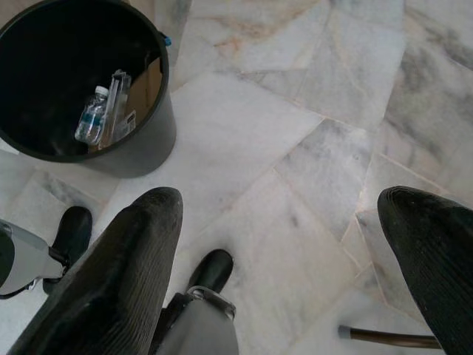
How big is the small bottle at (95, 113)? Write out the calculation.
Physical size ≈ 12.9 cm
Opposite edges: (85, 142), (105, 88)
Size in the image = √((105 − 85)² + (142 − 88)²) = 58 px
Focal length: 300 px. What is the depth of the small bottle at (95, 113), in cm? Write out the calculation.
Distance = focal length × physical size / size in the image = 300 × 12.9 / 58 = 66.7 cm
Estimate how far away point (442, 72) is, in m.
0.78
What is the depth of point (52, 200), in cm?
67.8
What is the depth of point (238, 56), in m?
0.77
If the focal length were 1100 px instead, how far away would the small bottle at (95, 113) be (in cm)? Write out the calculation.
Distance = focal length × physical size / size in the image = 1100 × 12.9 / 58 = 244.7 cm
